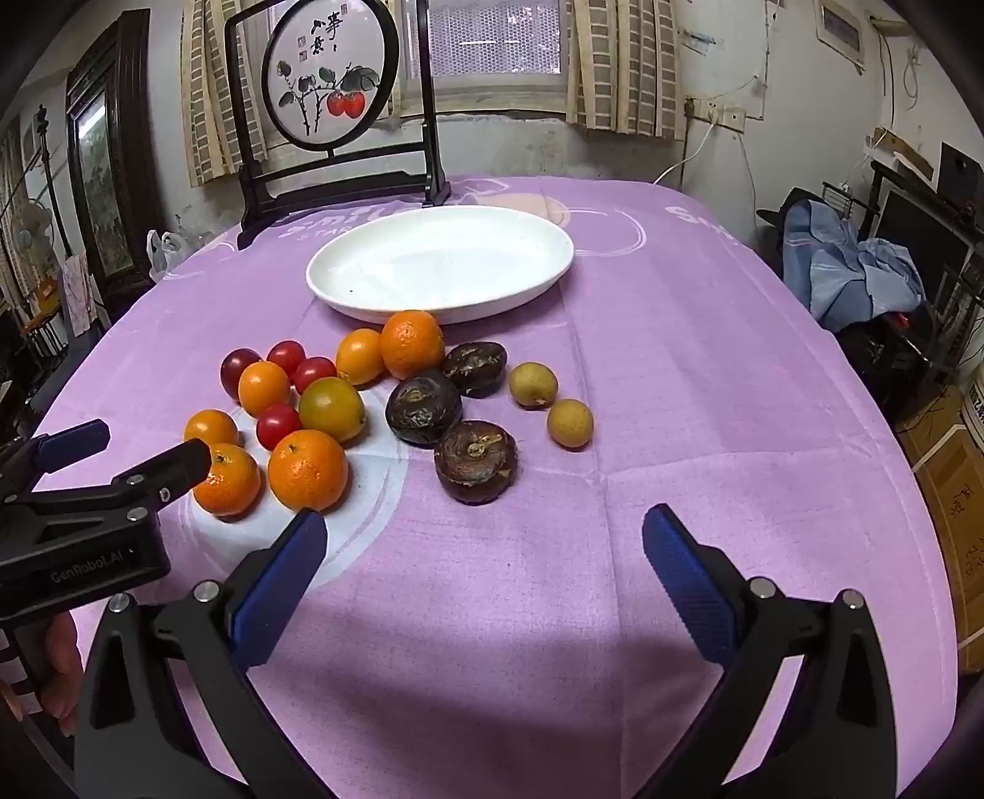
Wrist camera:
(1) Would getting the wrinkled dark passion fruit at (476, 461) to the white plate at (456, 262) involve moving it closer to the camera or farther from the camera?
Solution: Farther
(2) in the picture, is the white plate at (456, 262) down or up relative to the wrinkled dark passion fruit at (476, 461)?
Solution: Up
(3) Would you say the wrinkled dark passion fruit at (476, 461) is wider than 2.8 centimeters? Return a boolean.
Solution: True
